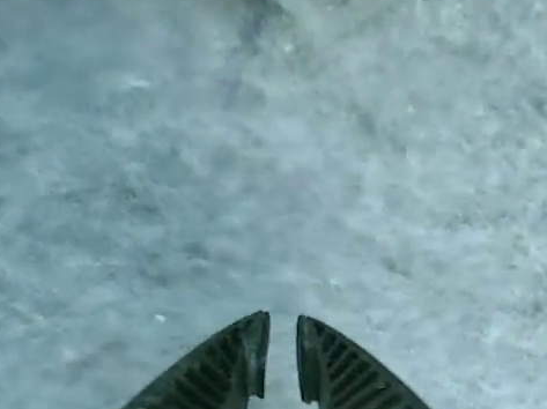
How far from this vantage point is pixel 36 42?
130 millimetres

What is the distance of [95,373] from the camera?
5.10 inches

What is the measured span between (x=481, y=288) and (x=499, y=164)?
0.110 ft

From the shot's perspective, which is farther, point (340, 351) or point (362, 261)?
point (362, 261)

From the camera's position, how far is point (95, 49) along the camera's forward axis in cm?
13.1

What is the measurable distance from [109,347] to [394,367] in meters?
0.07

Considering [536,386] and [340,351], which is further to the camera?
[536,386]

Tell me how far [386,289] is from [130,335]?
0.215 feet

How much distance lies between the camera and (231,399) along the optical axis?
0.315 feet

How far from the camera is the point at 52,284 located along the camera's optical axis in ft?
0.42

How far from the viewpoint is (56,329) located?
12.9 cm

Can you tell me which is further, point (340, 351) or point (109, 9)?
point (109, 9)

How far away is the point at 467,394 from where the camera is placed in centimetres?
13.5

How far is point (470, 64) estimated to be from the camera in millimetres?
135

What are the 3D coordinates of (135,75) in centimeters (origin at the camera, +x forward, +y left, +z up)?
(13.1, 3.3, 3.1)

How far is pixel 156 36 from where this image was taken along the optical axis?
0.433ft

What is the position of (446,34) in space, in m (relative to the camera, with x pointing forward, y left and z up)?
(0.135, -0.045, 0.044)

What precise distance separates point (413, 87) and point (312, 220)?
43 mm

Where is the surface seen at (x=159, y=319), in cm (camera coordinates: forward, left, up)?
(13.0, 2.8, -2.8)

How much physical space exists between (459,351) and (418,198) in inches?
1.70
